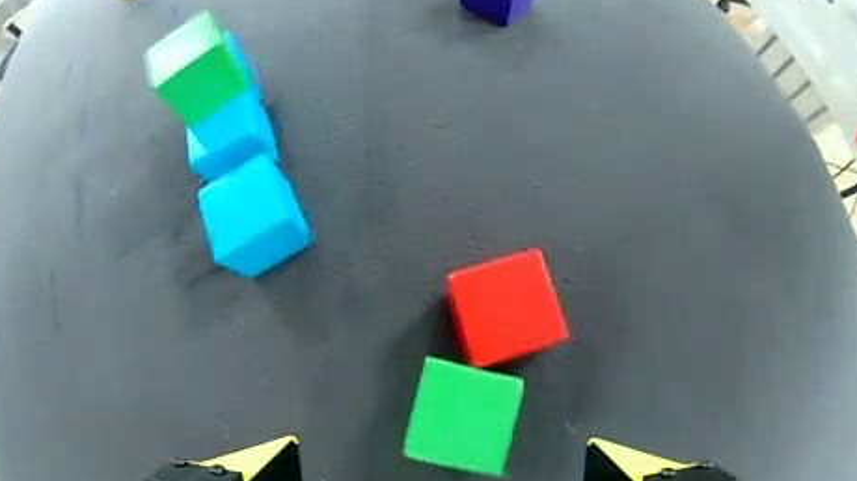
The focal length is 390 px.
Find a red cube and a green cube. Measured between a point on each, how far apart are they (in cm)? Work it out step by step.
Red cube: pixel (503, 301), depth: about 11.7 cm
Green cube: pixel (466, 405), depth: about 11.2 cm
Difference in the image plane: about 3.3 cm
Depth difference = 11.7 - 11.2 = 0.5 cm
Distance = sqrt(difference in the image plane^2 + depth difference^2) = sqrt(3.3^2 + 0.5^2) = 3.3 cm
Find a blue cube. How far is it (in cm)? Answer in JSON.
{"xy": [256, 222], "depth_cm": 11.9}
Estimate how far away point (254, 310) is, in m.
0.144
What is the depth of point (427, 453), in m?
0.109
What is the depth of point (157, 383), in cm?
13.8
